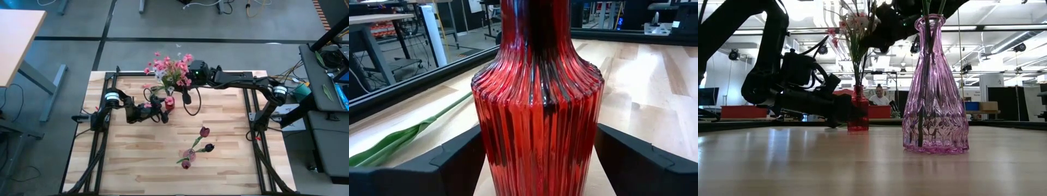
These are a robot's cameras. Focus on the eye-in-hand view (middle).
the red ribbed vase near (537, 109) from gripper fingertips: 5.3 centimeters
